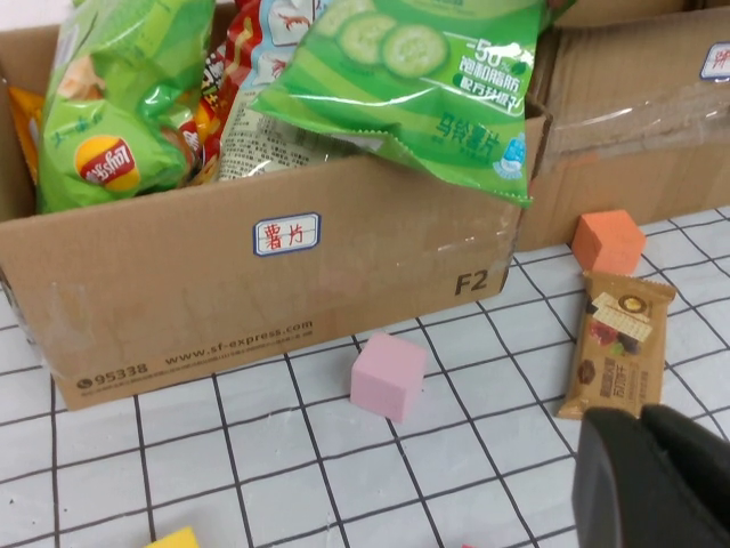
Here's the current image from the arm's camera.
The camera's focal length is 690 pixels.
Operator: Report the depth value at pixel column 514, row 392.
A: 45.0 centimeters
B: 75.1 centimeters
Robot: A
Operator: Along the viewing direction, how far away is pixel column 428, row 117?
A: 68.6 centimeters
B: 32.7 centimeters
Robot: B
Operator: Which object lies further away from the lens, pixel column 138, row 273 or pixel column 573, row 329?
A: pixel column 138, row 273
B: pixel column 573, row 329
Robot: B
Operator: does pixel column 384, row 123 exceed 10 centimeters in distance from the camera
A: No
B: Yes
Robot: B
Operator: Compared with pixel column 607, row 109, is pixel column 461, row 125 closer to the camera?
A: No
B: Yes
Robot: B
